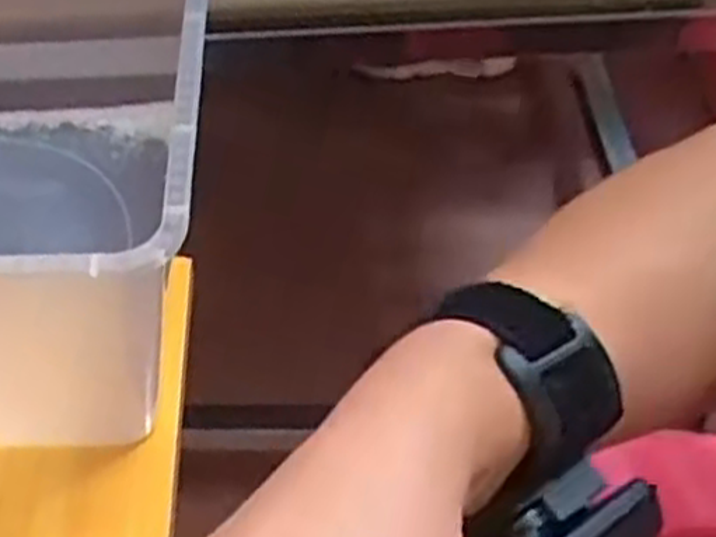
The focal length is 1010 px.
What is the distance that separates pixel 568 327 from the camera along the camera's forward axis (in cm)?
27.4

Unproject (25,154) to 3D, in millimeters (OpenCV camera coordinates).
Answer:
(-195, -68, 573)

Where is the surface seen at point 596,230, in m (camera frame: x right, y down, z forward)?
(0.069, -0.011, 0.319)

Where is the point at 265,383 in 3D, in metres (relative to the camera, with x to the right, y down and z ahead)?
(-0.137, 0.169, 1.485)

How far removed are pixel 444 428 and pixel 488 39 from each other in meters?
0.416

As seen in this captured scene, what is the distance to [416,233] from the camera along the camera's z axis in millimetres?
1200

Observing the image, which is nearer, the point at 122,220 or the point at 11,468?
the point at 11,468

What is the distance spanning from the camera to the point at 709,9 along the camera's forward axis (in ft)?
2.061

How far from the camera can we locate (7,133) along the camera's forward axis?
1.917 ft

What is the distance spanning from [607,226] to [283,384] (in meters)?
1.194

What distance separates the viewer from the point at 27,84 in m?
0.595

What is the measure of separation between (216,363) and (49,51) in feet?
3.094

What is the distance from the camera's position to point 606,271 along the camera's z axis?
312mm

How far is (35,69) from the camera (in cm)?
58.8

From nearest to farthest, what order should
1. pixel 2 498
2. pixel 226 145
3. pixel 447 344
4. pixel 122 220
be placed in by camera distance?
1. pixel 447 344
2. pixel 2 498
3. pixel 122 220
4. pixel 226 145

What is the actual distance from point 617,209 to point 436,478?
0.133 m

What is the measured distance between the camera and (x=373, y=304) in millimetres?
1320

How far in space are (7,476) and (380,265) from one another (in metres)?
0.842

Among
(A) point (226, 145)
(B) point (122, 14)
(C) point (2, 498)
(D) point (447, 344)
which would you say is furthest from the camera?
(A) point (226, 145)

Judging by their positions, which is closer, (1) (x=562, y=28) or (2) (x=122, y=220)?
(2) (x=122, y=220)

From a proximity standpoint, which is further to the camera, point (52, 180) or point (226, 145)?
point (226, 145)

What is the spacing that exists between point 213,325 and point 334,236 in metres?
0.339

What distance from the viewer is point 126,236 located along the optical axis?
513 mm
